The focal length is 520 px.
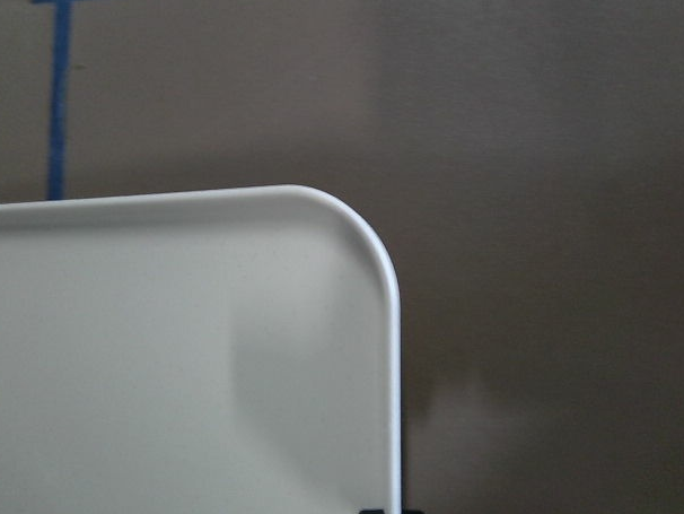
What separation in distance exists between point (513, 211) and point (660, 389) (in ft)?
0.277

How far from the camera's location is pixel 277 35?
9.02 inches

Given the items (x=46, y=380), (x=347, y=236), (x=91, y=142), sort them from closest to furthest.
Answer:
(x=347, y=236), (x=46, y=380), (x=91, y=142)

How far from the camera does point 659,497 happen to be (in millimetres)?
190

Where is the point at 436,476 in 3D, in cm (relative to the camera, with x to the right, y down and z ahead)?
(3.8, 8.9, 21.1)

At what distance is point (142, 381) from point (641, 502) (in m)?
0.194

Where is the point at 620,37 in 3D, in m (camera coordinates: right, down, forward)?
(0.103, -0.081, 0.193)

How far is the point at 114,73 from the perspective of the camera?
254 mm

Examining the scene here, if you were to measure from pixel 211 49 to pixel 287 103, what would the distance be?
4.6 centimetres

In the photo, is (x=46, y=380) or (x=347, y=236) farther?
(x=46, y=380)

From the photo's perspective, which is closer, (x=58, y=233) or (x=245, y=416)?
(x=245, y=416)

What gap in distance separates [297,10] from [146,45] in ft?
0.252

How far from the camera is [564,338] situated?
199 millimetres

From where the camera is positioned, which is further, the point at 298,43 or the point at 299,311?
the point at 298,43

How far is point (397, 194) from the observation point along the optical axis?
21.5 centimetres

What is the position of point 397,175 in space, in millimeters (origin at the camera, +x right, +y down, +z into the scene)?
(23, -34, 215)

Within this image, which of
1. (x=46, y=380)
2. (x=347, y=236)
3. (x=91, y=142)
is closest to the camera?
(x=347, y=236)

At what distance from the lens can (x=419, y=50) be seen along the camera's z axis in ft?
0.698

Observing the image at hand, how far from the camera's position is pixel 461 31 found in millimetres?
208

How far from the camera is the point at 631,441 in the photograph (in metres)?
0.193

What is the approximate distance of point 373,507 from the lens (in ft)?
0.586

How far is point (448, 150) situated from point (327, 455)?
126mm

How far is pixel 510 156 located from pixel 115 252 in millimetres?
162
